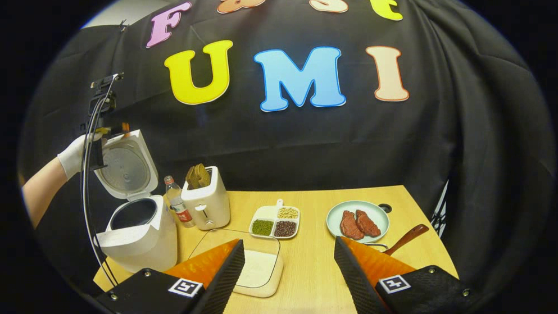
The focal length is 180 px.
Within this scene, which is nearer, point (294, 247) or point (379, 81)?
point (294, 247)

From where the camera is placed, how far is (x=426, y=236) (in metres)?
0.357

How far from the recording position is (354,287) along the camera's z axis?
0.244 feet

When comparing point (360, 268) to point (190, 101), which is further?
point (190, 101)

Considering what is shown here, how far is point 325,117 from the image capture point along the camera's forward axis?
69.5cm

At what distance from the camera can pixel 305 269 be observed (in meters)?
0.366

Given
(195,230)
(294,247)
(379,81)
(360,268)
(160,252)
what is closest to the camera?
(360,268)

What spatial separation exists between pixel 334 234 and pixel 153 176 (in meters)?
0.596

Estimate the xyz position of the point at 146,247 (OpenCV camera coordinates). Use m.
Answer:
(-0.325, 0.237, 0.293)

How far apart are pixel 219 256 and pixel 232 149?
683 millimetres

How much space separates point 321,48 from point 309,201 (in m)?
0.689

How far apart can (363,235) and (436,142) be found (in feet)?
2.045

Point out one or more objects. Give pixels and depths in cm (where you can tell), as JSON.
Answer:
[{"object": "counter", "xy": [314, 297], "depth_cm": 27.9}, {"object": "rice cooker", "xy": [137, 231]}]

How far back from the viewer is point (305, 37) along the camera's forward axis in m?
0.575

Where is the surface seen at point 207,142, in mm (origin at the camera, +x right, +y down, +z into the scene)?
(-311, -72, 745)

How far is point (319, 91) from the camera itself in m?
0.660

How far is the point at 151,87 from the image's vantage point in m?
0.635

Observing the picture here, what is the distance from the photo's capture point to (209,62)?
0.614 metres
